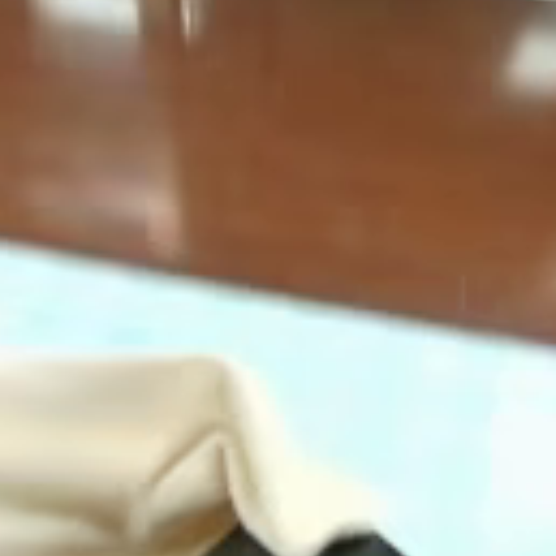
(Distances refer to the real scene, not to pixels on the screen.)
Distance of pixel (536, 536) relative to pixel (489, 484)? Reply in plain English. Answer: The segment joining pixel (489, 484) and pixel (536, 536) has a length of 0.055 m.
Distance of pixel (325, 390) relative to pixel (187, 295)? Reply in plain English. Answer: The segment joining pixel (187, 295) and pixel (325, 390) has a length of 0.166 m.
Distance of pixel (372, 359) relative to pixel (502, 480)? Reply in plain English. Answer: The segment joining pixel (502, 480) and pixel (372, 359) has a length of 0.158 m.
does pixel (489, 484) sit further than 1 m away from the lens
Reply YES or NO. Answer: NO
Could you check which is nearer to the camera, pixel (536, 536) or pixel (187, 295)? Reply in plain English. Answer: Depth-wise, of pixel (536, 536) and pixel (187, 295), the nearer is pixel (536, 536).
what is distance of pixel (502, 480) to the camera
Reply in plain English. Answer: Measured from the camera, pixel (502, 480) is 0.785 m away.
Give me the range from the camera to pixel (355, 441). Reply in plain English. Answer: Pixel (355, 441) lies at roughly 0.807 m from the camera.
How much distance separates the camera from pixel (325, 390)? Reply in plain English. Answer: The camera's distance to pixel (325, 390) comes out to 0.844 m.
